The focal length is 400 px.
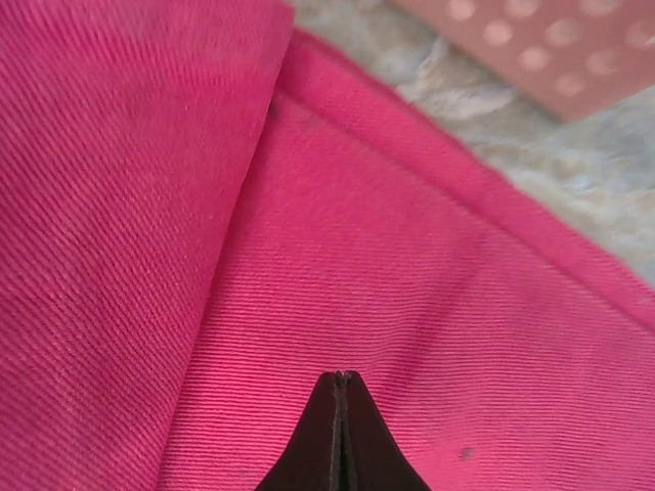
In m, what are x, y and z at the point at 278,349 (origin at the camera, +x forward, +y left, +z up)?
(0.124, 0.016, -0.032)

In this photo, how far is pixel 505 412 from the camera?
5.29 inches

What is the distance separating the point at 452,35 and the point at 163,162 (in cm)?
11.6

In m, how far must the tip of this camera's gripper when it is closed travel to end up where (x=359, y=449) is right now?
0.036

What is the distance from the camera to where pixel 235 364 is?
12.1cm

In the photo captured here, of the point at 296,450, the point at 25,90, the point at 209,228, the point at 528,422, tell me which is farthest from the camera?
the point at 528,422

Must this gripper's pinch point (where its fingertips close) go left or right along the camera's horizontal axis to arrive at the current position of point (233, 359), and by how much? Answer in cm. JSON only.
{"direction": "left", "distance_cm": 3.1}

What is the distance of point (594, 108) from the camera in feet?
0.458

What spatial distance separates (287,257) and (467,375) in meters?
0.072

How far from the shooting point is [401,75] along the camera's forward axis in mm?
153

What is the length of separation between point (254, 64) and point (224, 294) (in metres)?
0.069

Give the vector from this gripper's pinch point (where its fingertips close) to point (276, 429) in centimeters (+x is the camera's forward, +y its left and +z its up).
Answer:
(2.5, 1.8, -2.0)

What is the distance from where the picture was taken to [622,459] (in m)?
0.137

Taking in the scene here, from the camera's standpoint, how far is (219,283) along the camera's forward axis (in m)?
0.123

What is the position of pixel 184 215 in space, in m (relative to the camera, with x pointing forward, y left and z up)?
(0.103, 0.038, 0.008)

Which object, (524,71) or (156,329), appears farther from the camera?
(524,71)

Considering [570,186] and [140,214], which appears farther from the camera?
[570,186]

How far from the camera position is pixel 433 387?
0.131 m

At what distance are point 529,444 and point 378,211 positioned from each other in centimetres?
9.4

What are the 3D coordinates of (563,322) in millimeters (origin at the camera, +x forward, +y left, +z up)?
(144, -83, -27)

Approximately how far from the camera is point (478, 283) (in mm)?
139

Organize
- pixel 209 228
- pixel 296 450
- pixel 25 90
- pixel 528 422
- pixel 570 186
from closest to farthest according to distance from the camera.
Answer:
pixel 296 450
pixel 25 90
pixel 209 228
pixel 528 422
pixel 570 186

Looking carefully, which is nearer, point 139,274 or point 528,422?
point 139,274

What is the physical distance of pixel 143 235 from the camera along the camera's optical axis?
0.313 feet

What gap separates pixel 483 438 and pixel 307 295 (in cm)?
7.6

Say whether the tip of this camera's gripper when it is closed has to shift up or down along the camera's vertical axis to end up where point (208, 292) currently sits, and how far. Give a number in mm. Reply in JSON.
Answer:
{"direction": "up", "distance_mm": 22}
